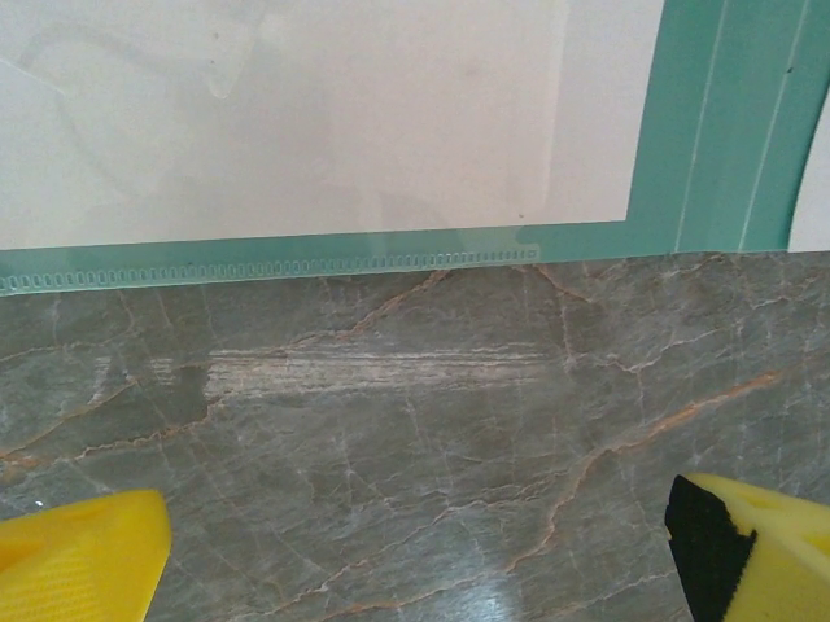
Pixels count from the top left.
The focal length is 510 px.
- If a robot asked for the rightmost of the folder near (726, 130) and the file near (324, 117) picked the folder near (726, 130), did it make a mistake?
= no
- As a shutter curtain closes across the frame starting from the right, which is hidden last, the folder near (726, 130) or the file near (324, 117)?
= the file
